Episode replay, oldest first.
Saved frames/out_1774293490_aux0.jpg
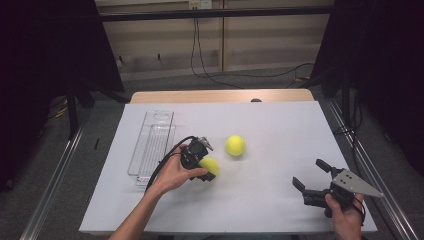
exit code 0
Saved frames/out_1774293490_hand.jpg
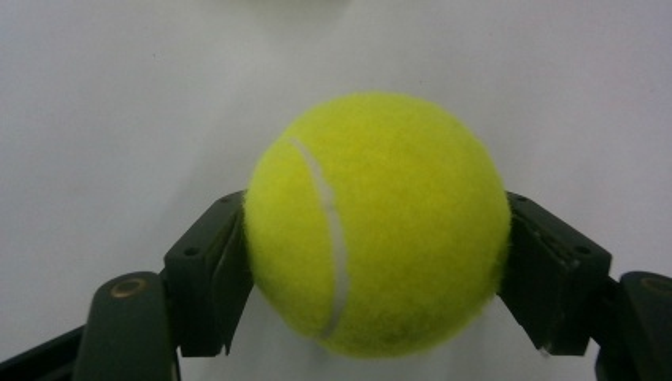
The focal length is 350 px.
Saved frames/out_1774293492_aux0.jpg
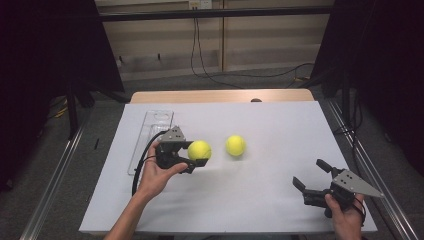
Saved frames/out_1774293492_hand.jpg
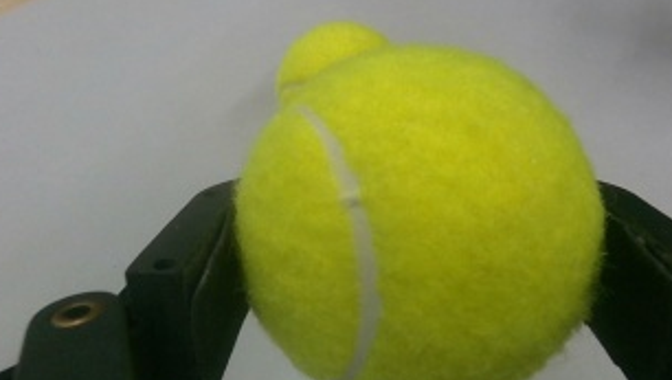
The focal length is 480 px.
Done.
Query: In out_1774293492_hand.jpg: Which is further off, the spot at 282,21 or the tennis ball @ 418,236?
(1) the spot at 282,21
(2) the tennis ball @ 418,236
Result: 1
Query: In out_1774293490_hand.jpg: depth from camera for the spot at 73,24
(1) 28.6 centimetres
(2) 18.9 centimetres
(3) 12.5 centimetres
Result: 3
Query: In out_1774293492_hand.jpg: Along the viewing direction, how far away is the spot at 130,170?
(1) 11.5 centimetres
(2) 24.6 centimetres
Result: 2
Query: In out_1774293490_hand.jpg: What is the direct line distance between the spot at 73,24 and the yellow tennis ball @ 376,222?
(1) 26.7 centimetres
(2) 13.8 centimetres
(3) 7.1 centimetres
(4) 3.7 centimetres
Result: 2
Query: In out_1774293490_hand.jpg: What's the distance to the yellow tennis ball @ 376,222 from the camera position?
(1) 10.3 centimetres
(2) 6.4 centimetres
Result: 2
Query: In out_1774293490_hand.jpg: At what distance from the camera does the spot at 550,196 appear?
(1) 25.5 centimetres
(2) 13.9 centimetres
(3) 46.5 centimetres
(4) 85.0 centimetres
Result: 2
